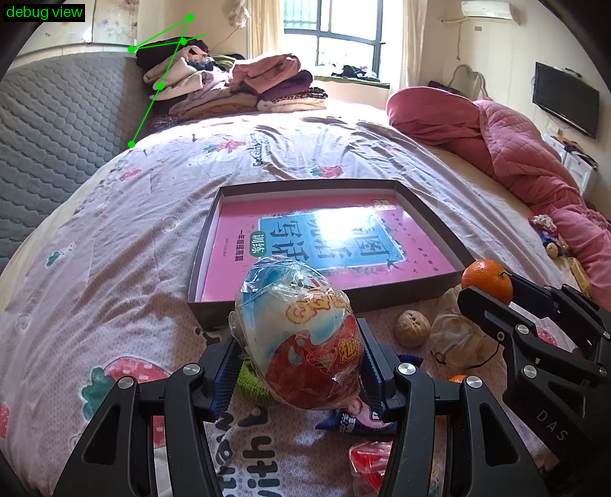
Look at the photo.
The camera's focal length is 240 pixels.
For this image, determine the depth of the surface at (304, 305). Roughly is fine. 8 cm
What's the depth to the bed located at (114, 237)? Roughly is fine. 28 cm
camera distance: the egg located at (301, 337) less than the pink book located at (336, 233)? Yes
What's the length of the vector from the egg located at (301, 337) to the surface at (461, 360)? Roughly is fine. 17 cm
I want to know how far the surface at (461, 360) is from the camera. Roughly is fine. 15 cm
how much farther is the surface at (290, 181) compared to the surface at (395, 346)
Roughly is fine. 17 cm
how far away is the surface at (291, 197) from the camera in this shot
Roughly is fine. 36 cm
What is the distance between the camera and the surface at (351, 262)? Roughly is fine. 26 cm
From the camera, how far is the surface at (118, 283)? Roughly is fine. 22 cm
